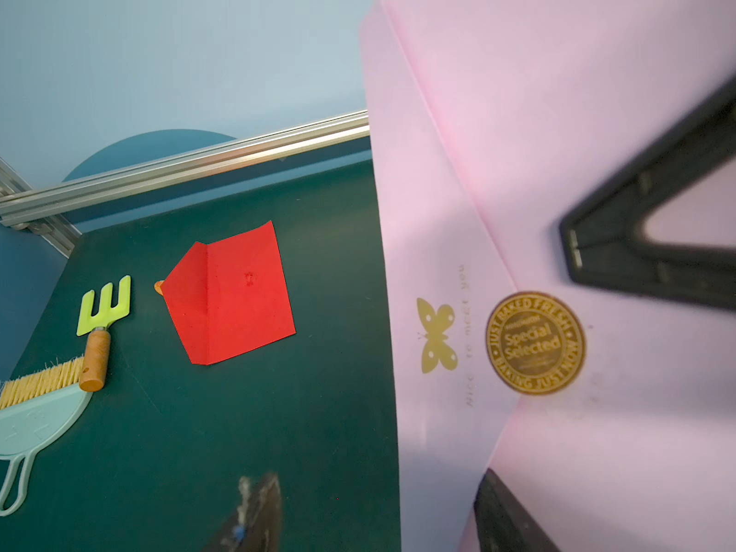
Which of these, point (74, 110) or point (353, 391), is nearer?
point (353, 391)

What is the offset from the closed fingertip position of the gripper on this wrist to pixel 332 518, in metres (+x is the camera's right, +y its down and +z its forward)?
(-0.033, 0.140, 0.163)

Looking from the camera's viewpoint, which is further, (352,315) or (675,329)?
(352,315)

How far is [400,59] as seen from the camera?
0.348ft

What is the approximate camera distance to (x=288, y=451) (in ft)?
0.96

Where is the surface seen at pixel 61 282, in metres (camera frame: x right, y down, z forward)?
(-0.483, 0.011, 0.502)

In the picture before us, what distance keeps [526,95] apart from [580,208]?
0.109ft

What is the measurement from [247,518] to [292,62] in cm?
55.6

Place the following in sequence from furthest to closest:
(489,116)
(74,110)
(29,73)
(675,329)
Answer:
(74,110) > (29,73) > (489,116) > (675,329)

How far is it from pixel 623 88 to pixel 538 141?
17mm

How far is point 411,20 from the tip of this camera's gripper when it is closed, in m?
0.13

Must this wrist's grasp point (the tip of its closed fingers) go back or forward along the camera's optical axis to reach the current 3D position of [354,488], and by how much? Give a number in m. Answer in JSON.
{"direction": "forward", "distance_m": 0.175}

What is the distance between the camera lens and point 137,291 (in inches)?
18.27

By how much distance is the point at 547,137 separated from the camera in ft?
0.25

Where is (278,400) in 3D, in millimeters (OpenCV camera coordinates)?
(-96, 127, 327)

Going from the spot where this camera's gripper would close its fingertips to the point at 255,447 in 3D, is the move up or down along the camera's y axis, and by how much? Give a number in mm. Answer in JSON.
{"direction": "down", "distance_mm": 103}

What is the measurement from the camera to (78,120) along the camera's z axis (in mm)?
481

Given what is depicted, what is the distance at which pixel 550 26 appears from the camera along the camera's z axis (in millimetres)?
76

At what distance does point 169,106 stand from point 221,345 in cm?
35.9

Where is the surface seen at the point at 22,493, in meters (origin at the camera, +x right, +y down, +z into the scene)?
(-0.349, 0.205, 0.304)

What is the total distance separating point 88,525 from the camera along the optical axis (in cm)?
28.1

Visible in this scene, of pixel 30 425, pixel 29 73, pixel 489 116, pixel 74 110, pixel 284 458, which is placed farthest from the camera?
pixel 74 110

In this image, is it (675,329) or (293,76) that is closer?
(675,329)

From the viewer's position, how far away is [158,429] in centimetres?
32.7

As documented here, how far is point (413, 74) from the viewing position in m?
0.10

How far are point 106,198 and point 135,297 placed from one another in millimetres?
172
